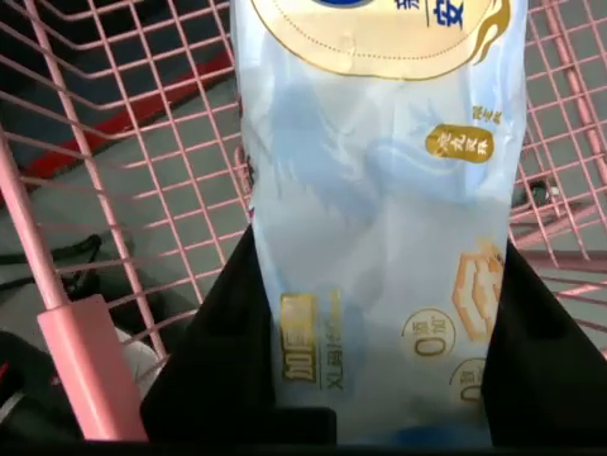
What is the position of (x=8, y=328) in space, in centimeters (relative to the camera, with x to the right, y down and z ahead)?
(-48.3, 16.5, 71.5)

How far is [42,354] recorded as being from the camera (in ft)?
2.331

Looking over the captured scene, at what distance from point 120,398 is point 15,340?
0.664 meters

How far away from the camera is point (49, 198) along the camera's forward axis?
0.945m

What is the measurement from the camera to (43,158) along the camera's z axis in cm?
85.8

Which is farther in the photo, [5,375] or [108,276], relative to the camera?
[108,276]

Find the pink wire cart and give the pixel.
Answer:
(98, 139)

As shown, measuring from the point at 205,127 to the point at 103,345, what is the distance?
0.773m

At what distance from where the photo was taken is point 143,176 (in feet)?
3.067

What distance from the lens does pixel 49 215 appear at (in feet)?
3.106

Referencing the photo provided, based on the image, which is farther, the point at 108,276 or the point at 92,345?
the point at 108,276

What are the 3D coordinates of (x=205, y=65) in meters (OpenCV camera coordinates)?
(-0.184, -0.305, 0.796)

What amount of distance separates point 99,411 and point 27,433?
0.727 m

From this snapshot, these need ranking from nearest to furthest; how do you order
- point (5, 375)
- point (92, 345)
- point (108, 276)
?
point (92, 345)
point (5, 375)
point (108, 276)

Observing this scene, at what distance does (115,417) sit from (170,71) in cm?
73.9

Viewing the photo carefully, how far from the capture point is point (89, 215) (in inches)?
36.98

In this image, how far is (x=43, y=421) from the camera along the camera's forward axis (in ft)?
2.406

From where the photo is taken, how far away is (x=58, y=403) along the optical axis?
72.2 cm
